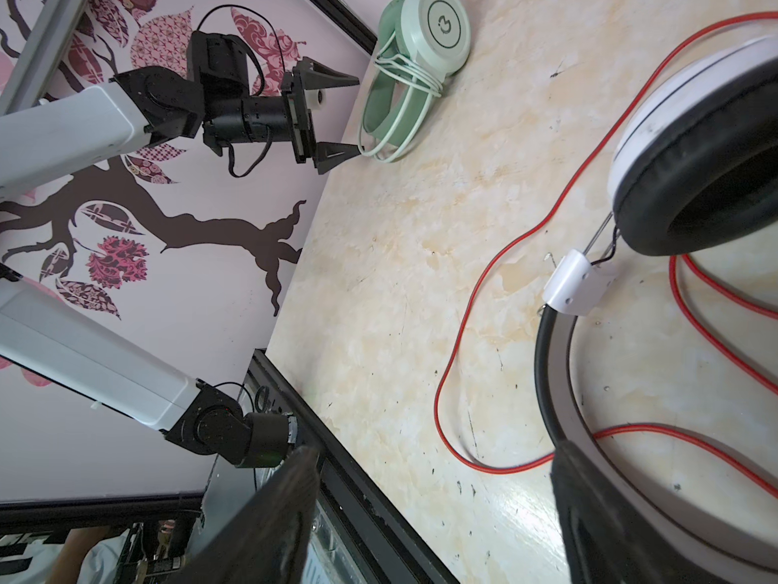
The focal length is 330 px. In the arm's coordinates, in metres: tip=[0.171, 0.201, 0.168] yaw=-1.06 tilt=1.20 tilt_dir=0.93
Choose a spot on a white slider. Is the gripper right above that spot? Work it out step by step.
White slider: pixel (572, 287)
Where the gripper would land: (631, 473)
Error right in the picture ≈ 0.015 m, after correcting for the viewing angle (in raw pixels, the point is left of the landing spot)
Error up in the picture ≈ 0.083 m
Picture right, in the arm's axes = (cos(yaw), sin(yaw)) = (cos(-1.06), sin(-1.06)) = (0.489, -0.872)
Picture up, in the arm's axes = (-sin(yaw), cos(yaw)) = (0.872, 0.489)
Move = error right × picture right + error up × picture up = 0.015 × (0.489, -0.872) + 0.083 × (0.872, 0.489) = (0.080, 0.028) m
Goal = tip + move = (0.171, 0.201) + (0.080, 0.028) = (0.251, 0.229) m
Length of the move = √(0.080² + 0.028²) = 0.085 m
Lined up (within 0.02 m)? 0.085 ≥ 0.02, so no
